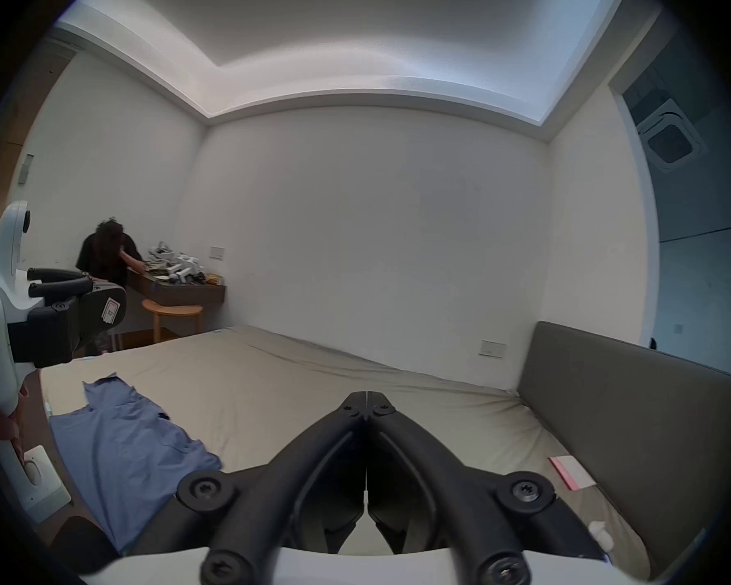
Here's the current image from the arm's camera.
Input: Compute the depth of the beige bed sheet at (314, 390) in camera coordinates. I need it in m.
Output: About 0.94 meters.
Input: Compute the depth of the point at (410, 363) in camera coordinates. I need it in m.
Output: About 1.40 meters.
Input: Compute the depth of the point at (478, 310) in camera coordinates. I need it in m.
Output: About 1.31 meters.
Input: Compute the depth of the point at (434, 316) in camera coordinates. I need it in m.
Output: About 1.37 meters.
